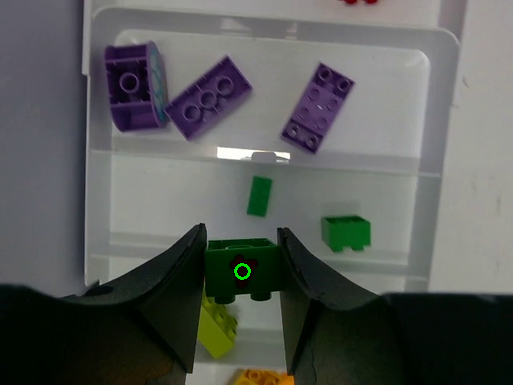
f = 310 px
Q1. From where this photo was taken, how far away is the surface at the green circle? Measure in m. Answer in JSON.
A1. {"answer_m": 0.12}

